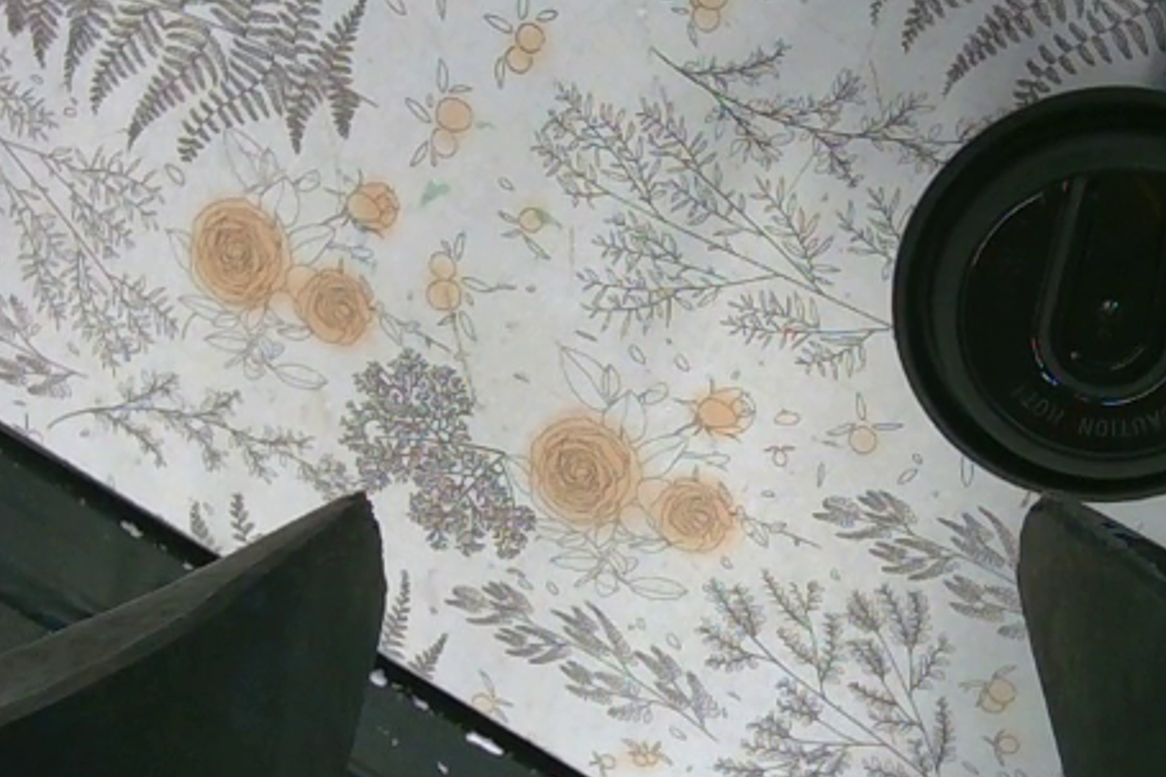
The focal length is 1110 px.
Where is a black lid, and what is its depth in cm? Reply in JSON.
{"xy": [1113, 255], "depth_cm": 22.3}
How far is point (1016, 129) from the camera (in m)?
0.230
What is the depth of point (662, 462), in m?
0.383
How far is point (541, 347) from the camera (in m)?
0.382
